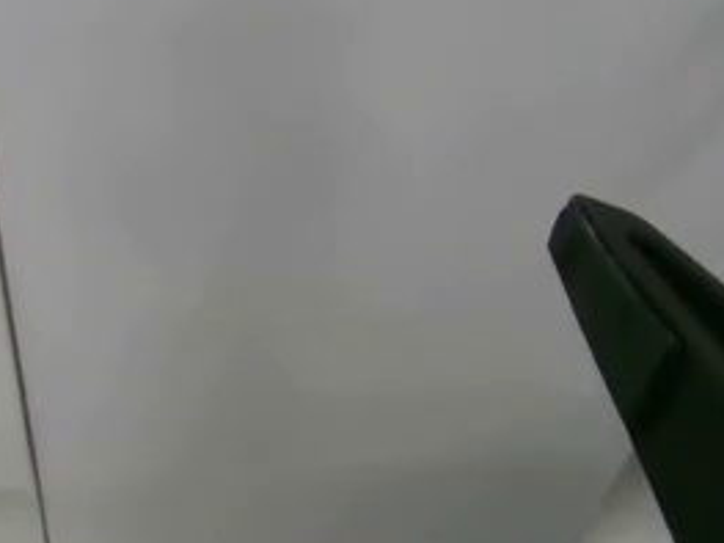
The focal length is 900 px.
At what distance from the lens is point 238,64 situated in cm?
37.6

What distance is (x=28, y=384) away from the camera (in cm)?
46.7

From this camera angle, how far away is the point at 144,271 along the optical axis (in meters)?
0.436

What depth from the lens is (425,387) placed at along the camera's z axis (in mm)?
550

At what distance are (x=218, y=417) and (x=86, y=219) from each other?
0.550 feet

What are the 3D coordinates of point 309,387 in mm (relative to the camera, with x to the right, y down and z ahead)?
(-32, 66, 525)

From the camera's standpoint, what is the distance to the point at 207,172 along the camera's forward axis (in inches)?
16.02

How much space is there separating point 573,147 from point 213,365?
8.30 inches

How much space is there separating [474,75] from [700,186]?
146mm

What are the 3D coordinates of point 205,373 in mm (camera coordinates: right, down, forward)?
(-88, 56, 497)

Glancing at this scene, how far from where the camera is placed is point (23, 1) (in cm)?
33.0

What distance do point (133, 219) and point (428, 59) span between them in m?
0.148

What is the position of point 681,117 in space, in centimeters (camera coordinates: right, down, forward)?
(14.1, -7.1, 46.1)

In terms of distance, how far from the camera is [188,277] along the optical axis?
0.446 metres

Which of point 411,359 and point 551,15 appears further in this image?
point 411,359

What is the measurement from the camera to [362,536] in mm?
649

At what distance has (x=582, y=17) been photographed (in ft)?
1.342

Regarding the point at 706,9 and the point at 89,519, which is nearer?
the point at 706,9

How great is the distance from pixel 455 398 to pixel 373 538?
0.152 meters

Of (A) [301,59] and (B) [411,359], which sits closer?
(A) [301,59]

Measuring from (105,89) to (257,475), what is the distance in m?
0.294
